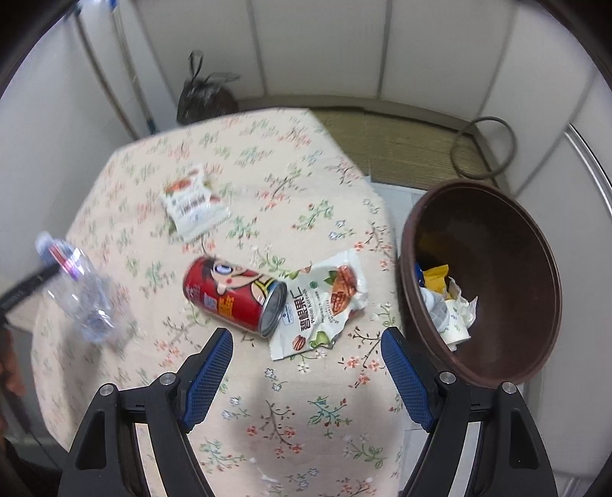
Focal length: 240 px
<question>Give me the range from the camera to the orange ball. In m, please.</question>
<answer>orange ball not found</answer>
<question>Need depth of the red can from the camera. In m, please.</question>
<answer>0.174 m</answer>
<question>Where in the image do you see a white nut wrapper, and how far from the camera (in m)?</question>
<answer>x=325, y=301, 0.206 m</answer>
